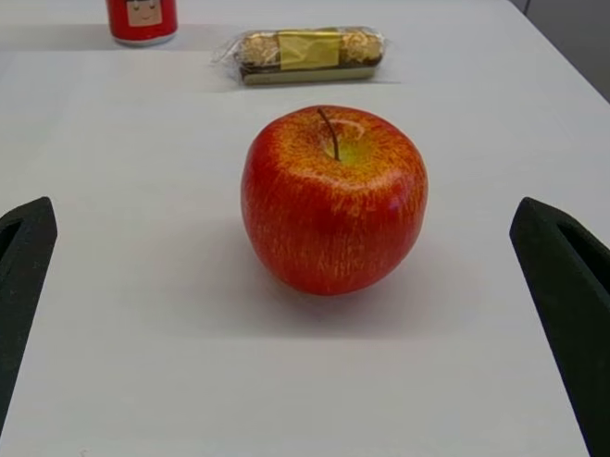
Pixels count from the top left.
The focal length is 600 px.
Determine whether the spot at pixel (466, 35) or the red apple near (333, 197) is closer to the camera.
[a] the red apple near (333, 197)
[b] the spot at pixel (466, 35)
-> a
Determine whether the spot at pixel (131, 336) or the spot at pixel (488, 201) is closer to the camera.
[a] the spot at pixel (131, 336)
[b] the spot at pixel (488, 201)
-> a
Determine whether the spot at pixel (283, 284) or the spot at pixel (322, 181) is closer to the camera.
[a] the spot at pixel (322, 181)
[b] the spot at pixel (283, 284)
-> a
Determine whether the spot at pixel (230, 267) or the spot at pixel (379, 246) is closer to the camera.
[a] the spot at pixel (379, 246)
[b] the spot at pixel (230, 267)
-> a
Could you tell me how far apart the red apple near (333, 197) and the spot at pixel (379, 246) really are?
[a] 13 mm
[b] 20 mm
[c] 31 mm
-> c
